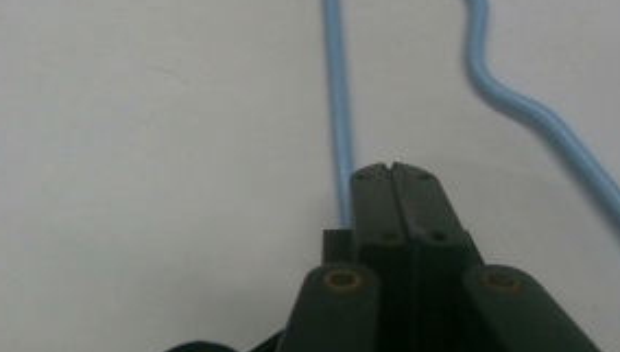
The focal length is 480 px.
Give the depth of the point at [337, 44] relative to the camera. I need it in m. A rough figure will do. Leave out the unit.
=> 0.13
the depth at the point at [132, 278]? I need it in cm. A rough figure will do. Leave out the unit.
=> 12
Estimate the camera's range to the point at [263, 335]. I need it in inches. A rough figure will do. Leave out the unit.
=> 4
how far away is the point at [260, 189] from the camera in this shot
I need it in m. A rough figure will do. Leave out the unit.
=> 0.12
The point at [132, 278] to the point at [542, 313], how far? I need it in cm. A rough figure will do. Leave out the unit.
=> 10
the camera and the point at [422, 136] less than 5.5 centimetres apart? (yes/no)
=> no
